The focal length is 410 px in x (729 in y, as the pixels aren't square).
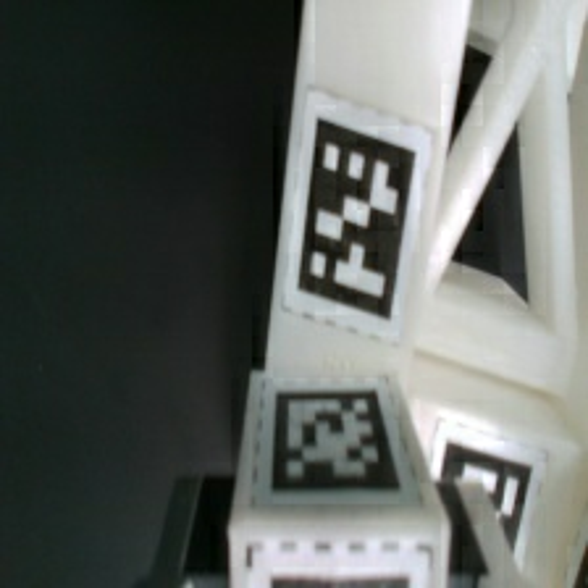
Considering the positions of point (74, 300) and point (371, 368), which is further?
point (74, 300)

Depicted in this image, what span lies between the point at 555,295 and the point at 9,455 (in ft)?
0.760

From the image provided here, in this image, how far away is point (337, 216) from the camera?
0.085 m

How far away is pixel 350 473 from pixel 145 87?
0.147 metres

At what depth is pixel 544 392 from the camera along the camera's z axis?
10.3 centimetres

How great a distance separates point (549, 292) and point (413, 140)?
4.7 centimetres

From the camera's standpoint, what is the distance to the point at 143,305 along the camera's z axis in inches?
7.51

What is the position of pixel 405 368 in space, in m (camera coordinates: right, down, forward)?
(0.023, 0.010, 0.091)

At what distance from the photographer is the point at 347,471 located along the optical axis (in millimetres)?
64

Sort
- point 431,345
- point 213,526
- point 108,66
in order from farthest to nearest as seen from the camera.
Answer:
point 108,66
point 431,345
point 213,526

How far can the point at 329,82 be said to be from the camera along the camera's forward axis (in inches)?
3.19

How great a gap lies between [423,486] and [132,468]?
17.7cm

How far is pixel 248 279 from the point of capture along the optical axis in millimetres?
189

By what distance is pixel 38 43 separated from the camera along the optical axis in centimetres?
17.2

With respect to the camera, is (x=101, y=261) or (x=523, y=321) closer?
(x=523, y=321)

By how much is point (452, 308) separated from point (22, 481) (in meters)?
0.209

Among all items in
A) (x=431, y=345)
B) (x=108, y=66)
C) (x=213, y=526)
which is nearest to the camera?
(x=213, y=526)

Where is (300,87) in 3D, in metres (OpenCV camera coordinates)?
(0.000, -0.022, 0.082)

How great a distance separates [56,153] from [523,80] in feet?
0.581

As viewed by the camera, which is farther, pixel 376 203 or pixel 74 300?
pixel 74 300

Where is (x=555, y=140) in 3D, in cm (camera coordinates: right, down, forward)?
(6.1, -2.0, 9.9)

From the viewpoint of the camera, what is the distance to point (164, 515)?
8.23 inches

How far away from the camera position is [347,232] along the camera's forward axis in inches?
3.37
